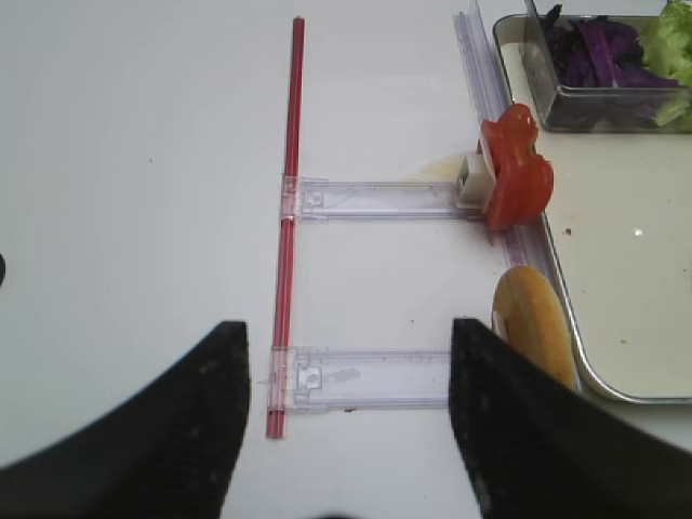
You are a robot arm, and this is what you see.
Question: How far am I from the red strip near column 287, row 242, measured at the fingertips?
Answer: 27.0 cm.

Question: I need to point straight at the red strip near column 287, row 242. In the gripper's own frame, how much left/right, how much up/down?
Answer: Left by 4.3 cm; down by 7.7 cm.

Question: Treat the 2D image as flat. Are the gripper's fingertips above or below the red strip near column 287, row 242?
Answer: Below.

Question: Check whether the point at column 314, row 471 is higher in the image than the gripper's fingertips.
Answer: No.

